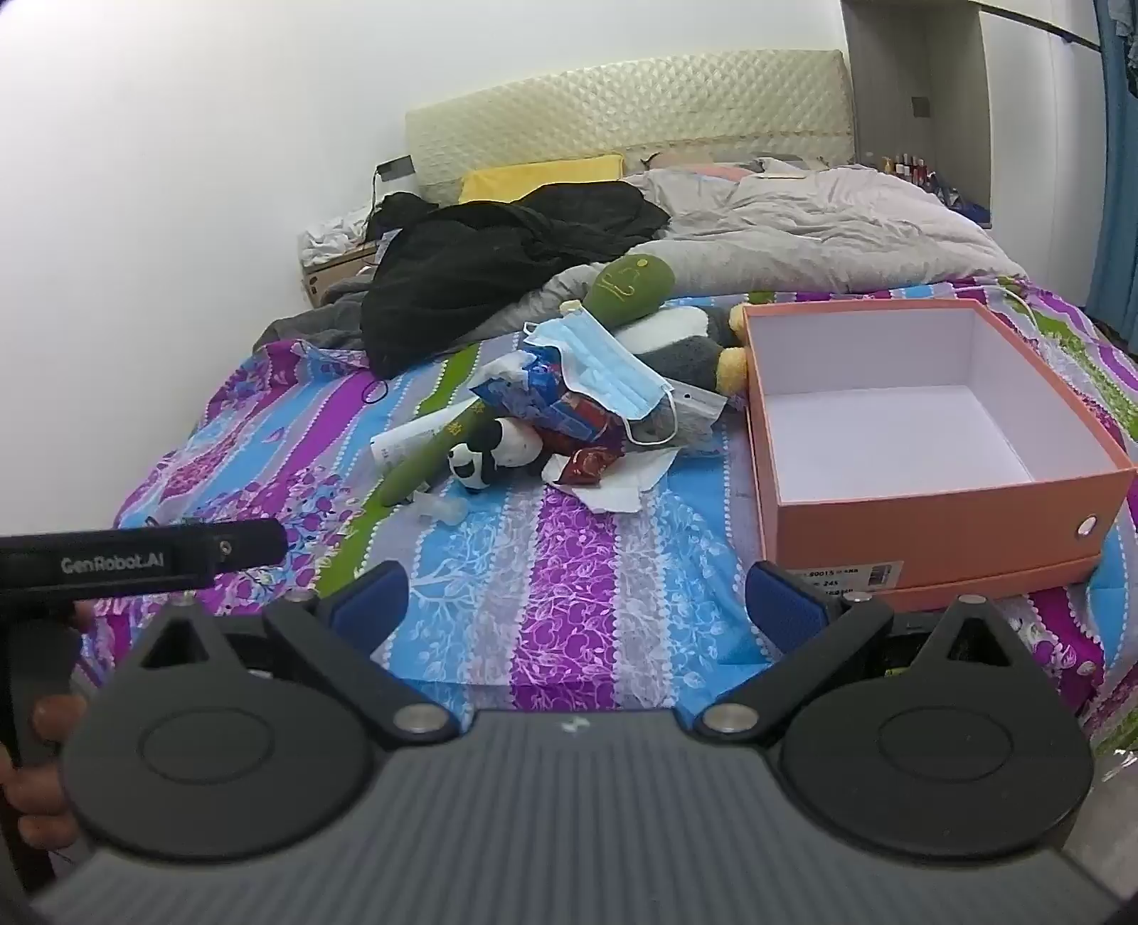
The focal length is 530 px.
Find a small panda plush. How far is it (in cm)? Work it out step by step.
Pixel: (503, 441)
Edges: (449, 467), (540, 437)
Size in pixels = √((540 - 449)² + (467 - 437)²) = 96 px
Real size ≈ 10.4 cm
Distance = focal length × real size / size in pixels = 530 × 10.4 / 96 = 57.4 cm
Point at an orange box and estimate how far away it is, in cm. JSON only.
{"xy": [926, 460], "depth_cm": 46.2}
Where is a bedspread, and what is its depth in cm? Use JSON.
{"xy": [539, 602], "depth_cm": 42.8}
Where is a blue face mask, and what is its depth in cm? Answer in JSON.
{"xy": [598, 367], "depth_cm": 58.1}
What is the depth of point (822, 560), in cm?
31.9
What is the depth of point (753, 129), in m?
1.727
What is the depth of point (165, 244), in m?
1.172
